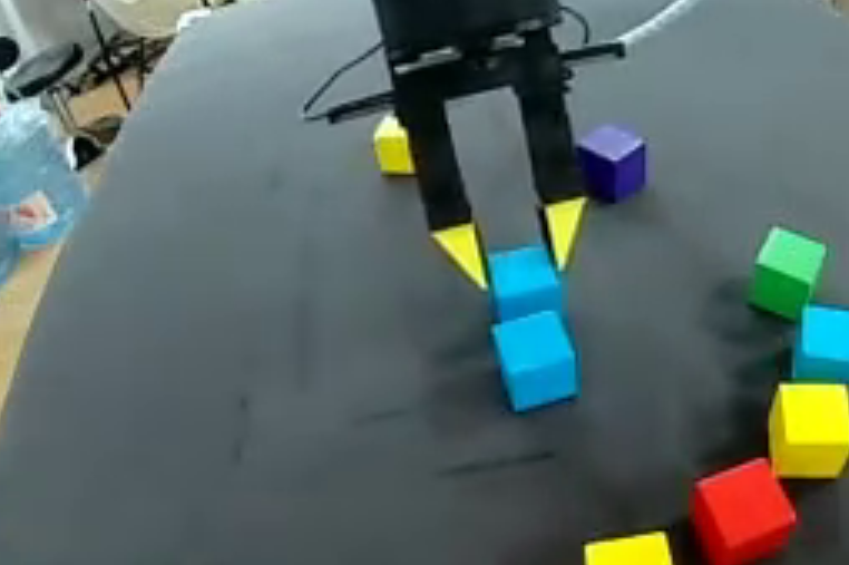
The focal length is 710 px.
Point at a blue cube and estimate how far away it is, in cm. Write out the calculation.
Position in the image: (533, 346)
Opposite edges: (526, 319), (549, 403)
Size in pixels = √((549 - 526)² + (403 - 319)²) = 87 px
True size ≈ 3.9 cm
Distance from the camera = focal length × true size / size in pixels = 710 × 3.9 / 87 = 31.8 cm
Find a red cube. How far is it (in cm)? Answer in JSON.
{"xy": [740, 506], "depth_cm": 24.7}
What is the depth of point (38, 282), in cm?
172.5
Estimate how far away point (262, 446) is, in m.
0.332
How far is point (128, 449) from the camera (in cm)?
34.2
